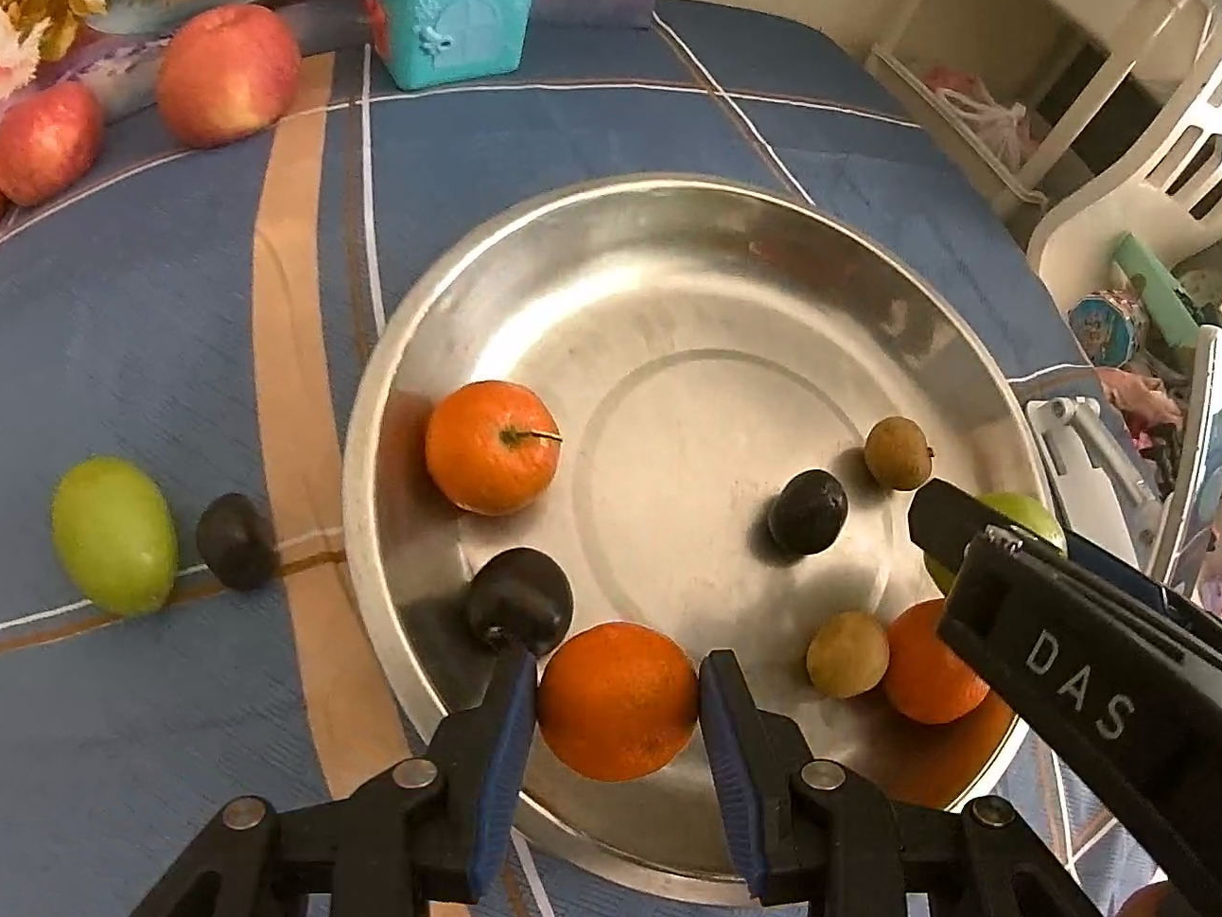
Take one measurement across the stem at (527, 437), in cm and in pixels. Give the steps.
Real size ~ 1.6 cm
Endpoints: (500, 437), (561, 437)
Apparent size = 561 - 500 = 61 px
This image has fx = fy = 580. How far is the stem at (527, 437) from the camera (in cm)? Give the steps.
Depth = focal length * real size / apparent size = 580 * 1.6 / 61 = 15.2 cm
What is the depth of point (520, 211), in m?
0.168
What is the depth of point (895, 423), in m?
0.183
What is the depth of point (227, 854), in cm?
5.2
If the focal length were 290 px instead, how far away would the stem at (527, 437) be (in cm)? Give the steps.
Depth = focal length * real size / apparent size = 290 * 1.6 / 61 = 7.6 cm
